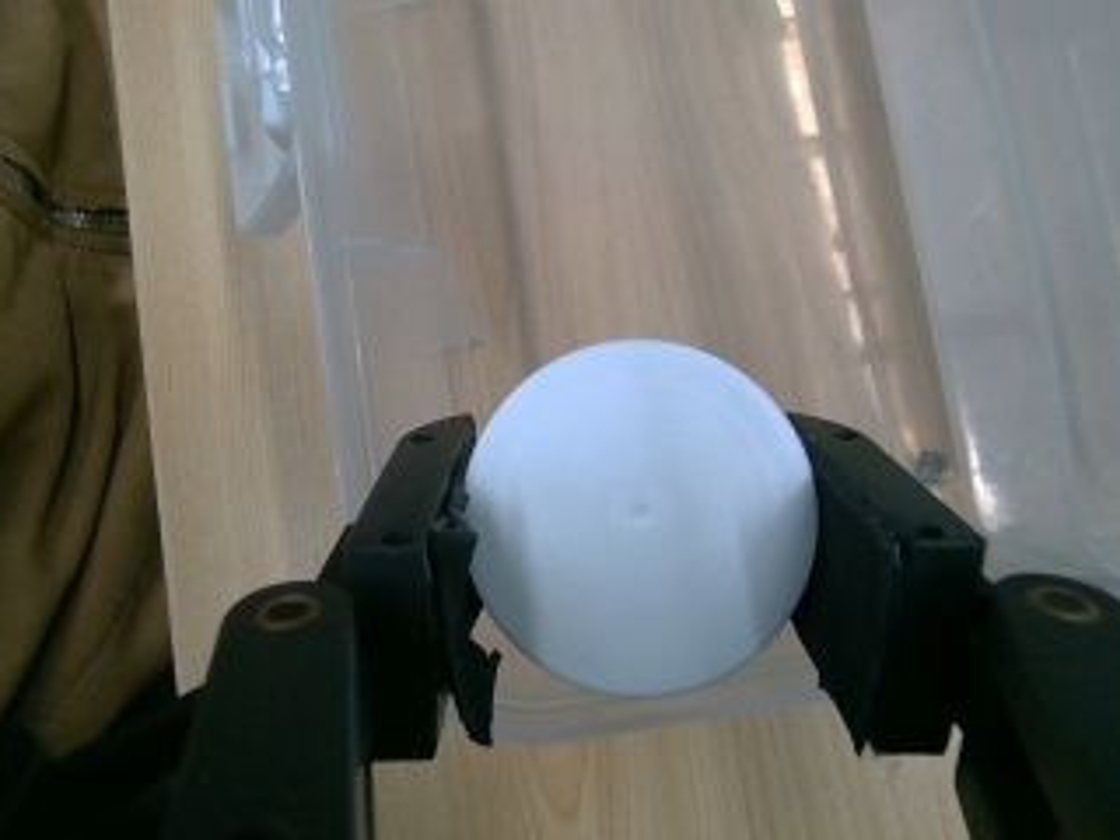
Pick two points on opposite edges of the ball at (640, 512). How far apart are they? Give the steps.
True size: about 4.0 cm
Endpoints: (640, 341), (640, 698)
Size in the image = 698 - 341 = 357 px
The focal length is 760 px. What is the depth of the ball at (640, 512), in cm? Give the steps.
Depth = focal length * true size / size in the image = 760 * 4.0 / 357 = 8.5 cm
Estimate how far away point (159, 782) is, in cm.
6.3
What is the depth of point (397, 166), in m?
0.257
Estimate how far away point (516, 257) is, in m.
0.252
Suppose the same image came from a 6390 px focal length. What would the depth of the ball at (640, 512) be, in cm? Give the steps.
Depth = focal length * true size / size in the image = 6390 * 4.0 / 357 = 71.6 cm
